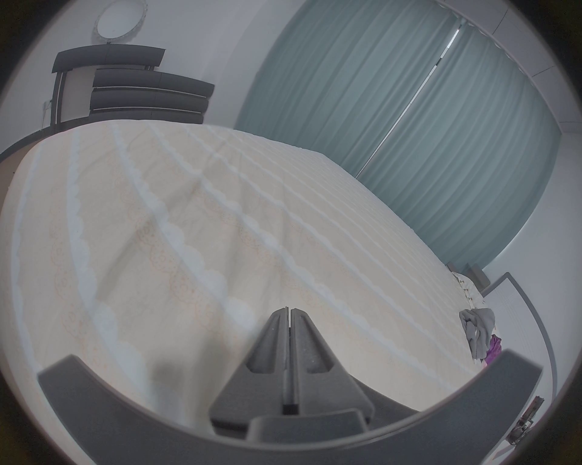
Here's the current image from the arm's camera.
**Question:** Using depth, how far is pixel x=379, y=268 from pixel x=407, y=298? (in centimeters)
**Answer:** around 8.6 centimeters

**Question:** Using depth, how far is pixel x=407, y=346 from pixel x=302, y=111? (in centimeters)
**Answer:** around 187.3 centimeters

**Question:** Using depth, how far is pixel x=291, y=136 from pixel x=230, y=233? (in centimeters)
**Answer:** around 175.0 centimeters

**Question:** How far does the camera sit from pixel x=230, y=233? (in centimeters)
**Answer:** around 15.2 centimeters

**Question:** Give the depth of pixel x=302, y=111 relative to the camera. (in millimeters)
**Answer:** around 1376 millimeters

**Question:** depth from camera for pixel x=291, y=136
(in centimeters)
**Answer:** around 154.2 centimeters

